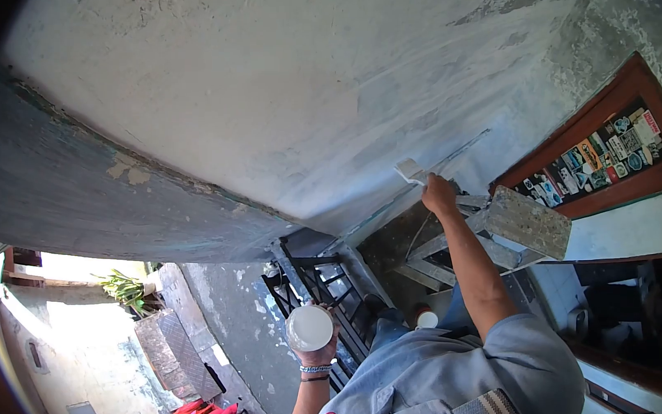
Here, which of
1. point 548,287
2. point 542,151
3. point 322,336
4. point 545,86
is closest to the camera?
point 322,336

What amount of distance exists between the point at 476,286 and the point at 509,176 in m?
1.22

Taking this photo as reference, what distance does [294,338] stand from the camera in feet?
1.41

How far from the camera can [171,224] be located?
33.5 cm

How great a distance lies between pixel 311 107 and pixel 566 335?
2754mm

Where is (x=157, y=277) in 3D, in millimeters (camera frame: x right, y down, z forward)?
(-1855, 739, 2128)

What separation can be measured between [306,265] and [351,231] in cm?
47.9

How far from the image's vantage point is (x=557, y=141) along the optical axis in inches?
28.97

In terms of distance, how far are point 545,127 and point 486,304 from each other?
0.93m

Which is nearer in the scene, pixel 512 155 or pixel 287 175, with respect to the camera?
pixel 287 175

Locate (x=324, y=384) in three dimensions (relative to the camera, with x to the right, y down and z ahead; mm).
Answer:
(-23, 365, 429)

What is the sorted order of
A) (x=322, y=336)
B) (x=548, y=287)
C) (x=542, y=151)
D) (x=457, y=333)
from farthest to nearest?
(x=548, y=287) > (x=542, y=151) > (x=457, y=333) > (x=322, y=336)

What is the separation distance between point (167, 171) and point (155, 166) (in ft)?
0.07

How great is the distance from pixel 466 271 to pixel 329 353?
319 millimetres

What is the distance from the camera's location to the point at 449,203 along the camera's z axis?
1.663 feet

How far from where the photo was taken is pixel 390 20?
9.87 inches

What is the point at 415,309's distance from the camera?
73.75 inches

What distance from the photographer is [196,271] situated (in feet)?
7.36

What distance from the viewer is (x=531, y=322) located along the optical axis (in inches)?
8.62

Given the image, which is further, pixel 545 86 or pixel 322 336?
pixel 545 86

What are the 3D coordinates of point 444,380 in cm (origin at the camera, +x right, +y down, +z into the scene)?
(13.1, 21.5, 23.1)

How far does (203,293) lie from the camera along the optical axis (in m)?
2.16

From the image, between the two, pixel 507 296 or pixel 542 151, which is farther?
pixel 542 151
